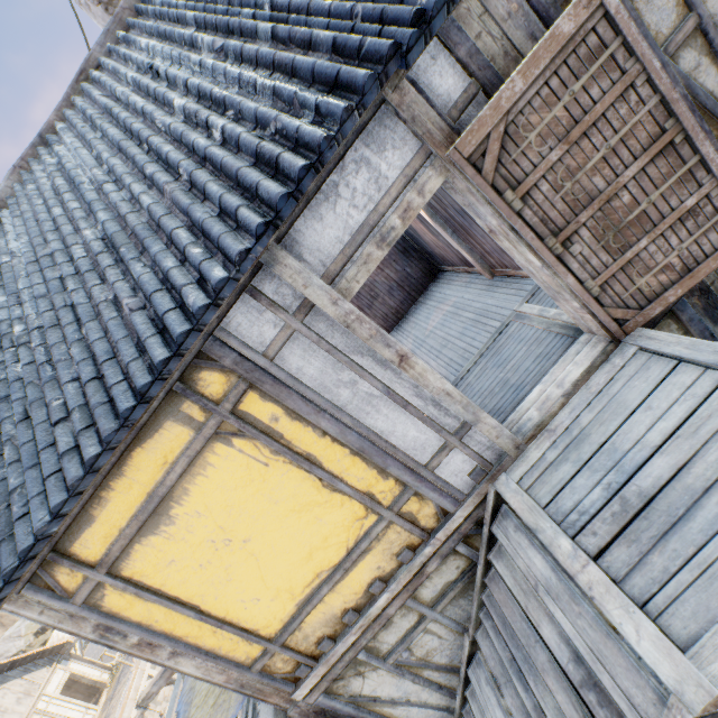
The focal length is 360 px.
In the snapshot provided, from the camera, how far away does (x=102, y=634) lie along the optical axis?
319 centimetres

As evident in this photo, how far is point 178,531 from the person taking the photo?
3049 mm

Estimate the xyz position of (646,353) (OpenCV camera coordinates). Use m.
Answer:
(2.33, -0.04, 2.91)

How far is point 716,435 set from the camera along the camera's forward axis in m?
2.22

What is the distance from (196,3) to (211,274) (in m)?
3.17

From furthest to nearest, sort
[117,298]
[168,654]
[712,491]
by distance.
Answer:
[168,654] → [117,298] → [712,491]

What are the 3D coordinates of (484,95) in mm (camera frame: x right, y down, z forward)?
(887, -1865, 2545)

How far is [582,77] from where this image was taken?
2.29 meters

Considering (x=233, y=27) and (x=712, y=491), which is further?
(x=233, y=27)

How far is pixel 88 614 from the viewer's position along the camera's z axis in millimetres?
3076

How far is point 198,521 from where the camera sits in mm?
3055

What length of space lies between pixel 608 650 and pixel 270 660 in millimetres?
3059

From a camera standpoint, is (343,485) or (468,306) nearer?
(343,485)

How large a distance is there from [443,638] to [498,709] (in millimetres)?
706

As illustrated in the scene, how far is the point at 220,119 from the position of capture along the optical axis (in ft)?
8.05

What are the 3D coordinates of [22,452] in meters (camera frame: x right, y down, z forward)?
(-2.33, 0.65, 2.49)

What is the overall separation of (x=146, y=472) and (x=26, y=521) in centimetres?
73

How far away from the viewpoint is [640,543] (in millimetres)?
2199

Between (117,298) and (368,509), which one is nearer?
(117,298)

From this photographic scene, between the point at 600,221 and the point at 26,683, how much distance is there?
28.6 meters

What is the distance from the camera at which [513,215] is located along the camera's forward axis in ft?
8.75

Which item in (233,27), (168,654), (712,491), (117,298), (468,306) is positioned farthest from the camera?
(468,306)

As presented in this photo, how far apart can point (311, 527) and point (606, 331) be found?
10.4 feet
